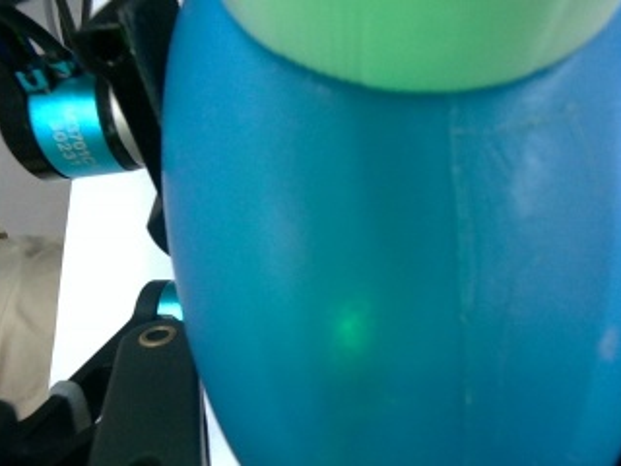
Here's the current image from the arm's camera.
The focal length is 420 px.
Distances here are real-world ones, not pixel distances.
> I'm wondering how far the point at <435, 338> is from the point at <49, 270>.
From the point at <49, 270> to the point at <435, 338> it is 44.2 centimetres.
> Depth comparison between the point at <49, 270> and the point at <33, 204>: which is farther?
Of the pair the point at <49, 270> and the point at <33, 204>, the one farther out is the point at <33, 204>.
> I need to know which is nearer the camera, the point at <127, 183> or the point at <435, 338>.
In the depth comparison of the point at <127, 183> and the point at <435, 338>, the closer one is the point at <435, 338>.
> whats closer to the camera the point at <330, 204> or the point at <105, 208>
Of the point at <330, 204> and the point at <105, 208>, the shallower in depth is the point at <330, 204>.
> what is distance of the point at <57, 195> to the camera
The estimated depth of the point at <57, 195> from the camera is 100.7 centimetres.
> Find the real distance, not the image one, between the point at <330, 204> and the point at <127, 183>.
From the point at <330, 204> to the point at <127, 183> it is 27.3 centimetres.
